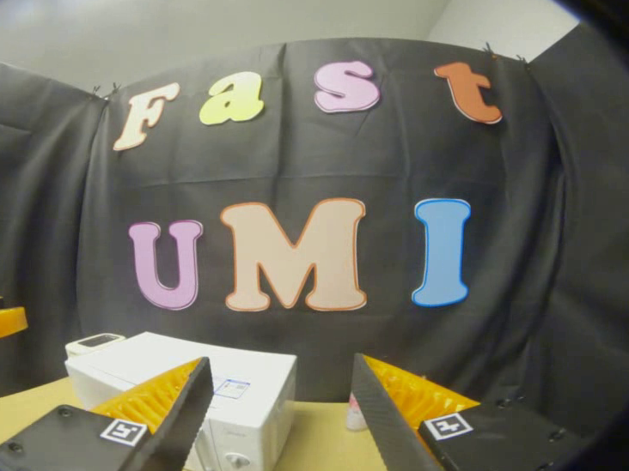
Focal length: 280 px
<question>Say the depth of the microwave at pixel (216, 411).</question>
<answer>300 mm.</answer>
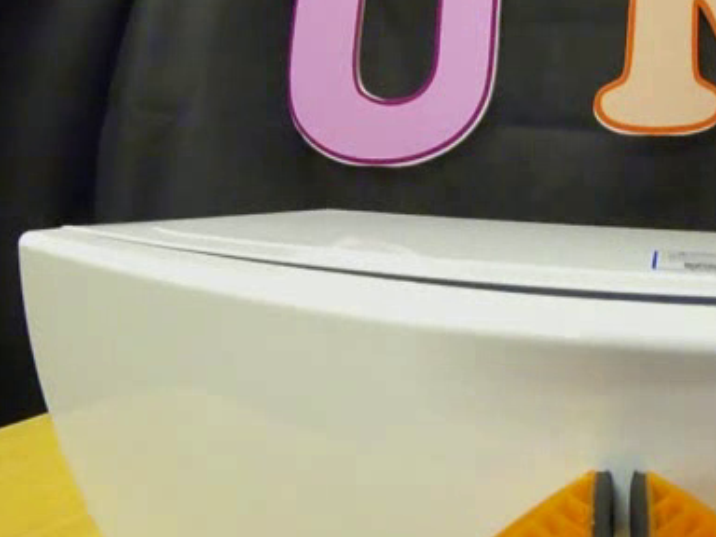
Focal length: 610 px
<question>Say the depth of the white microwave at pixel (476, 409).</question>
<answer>145 mm.</answer>
